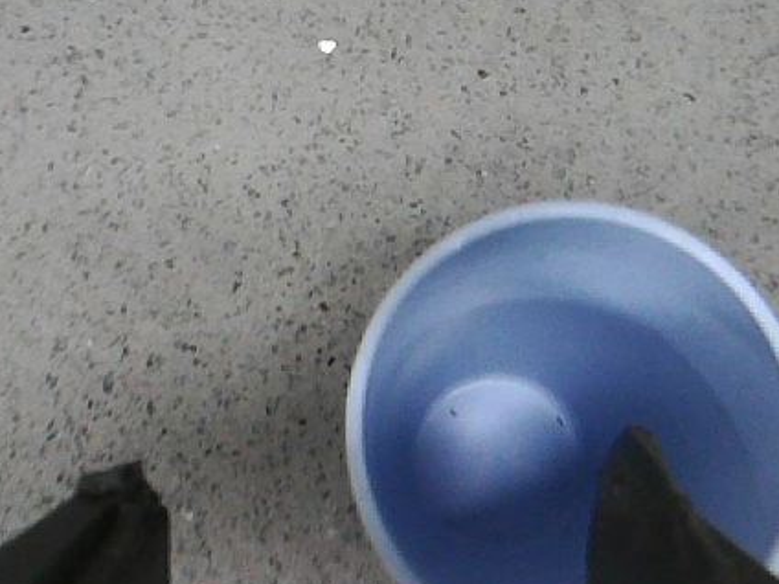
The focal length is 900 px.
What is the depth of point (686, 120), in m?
0.278
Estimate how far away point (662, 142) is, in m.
0.276
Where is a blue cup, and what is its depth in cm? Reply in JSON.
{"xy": [557, 324], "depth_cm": 21.8}
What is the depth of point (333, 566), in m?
0.249
